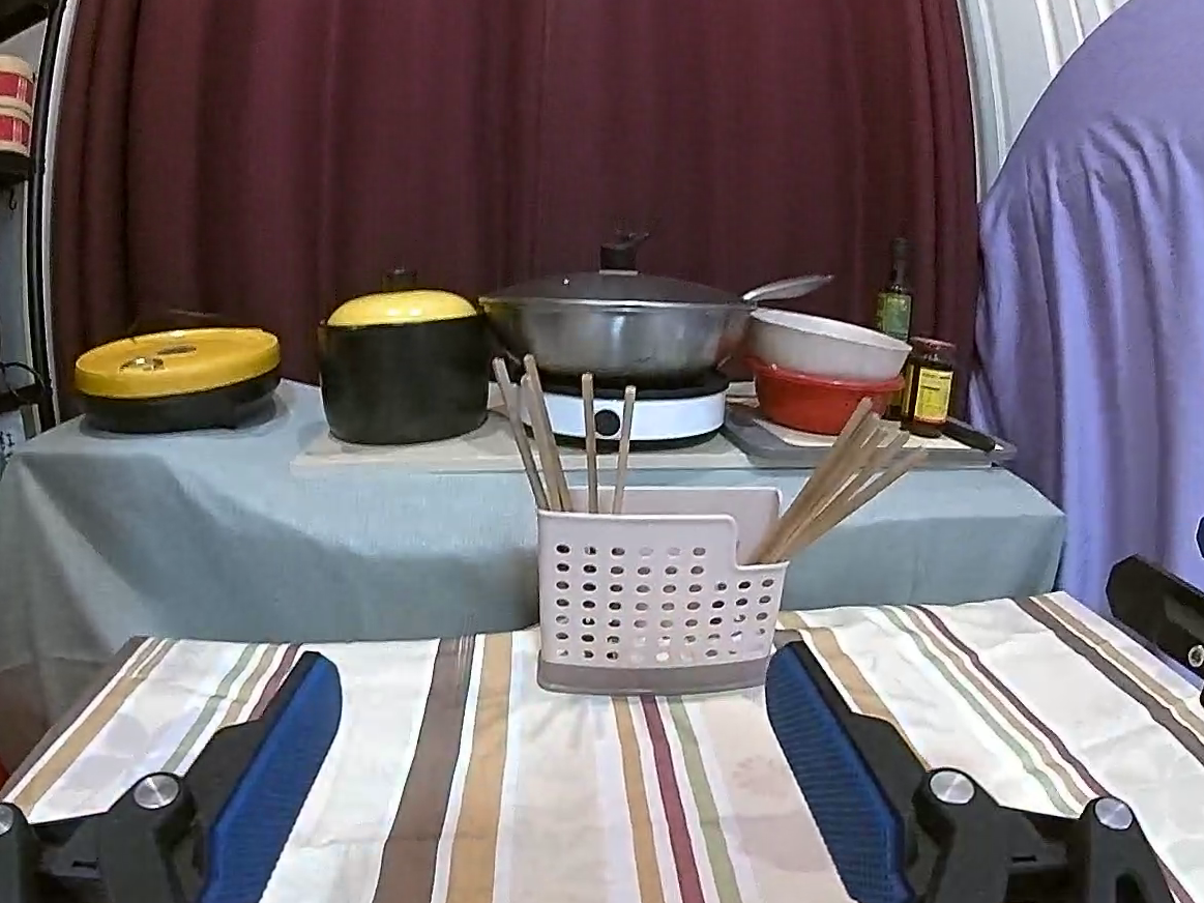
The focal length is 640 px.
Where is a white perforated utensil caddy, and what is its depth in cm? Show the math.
Pixel: (650, 600)
Opposite edges: (540, 591), (781, 591)
Apparent span = 781 - 540 = 241 px
Physical span ≈ 18.0 cm
Distance = focal length × physical span / apparent span = 640 × 18.0 / 241 = 47.8 cm
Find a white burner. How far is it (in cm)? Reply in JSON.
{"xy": [668, 417], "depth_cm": 66.3}
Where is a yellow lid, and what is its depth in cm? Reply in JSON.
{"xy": [208, 356], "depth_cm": 70.4}
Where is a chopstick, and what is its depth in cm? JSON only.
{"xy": [535, 483], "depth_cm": 43.2}
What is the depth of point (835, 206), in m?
1.01
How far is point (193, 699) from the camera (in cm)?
43.0
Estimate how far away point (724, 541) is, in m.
0.43
